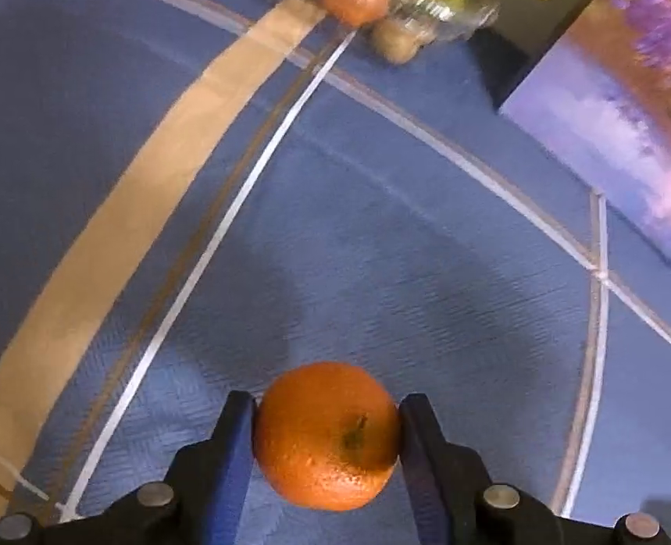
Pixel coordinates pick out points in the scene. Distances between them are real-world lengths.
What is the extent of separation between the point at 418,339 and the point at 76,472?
0.460ft

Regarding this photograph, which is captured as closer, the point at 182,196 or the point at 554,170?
the point at 182,196

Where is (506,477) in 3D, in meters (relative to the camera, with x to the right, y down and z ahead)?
(0.076, 0.090, 0.189)

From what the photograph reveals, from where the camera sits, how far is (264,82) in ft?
0.704

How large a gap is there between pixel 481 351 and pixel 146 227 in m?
0.150

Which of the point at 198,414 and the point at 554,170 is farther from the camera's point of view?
the point at 554,170

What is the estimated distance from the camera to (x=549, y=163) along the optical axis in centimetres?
28.5

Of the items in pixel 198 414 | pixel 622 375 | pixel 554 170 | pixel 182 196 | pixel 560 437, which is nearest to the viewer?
pixel 198 414

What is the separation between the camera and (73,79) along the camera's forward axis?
17.7cm

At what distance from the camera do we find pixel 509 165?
0.867 feet

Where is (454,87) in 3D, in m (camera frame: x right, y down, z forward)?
(0.073, -0.113, 0.273)

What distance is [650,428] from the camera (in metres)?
0.239

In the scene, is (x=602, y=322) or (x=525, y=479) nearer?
(x=525, y=479)

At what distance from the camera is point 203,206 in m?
0.180

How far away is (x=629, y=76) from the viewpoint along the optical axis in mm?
235

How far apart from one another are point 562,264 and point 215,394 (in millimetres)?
199

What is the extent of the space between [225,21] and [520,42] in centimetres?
23.8

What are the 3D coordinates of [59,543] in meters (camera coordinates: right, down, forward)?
(-0.044, 0.043, 0.059)

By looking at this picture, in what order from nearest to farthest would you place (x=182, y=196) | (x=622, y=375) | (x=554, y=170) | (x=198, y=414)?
(x=198, y=414), (x=182, y=196), (x=622, y=375), (x=554, y=170)

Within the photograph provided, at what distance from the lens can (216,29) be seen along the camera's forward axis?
21.7cm

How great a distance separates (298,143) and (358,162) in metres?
0.030

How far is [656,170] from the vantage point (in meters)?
0.270

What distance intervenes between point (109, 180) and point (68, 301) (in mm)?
51
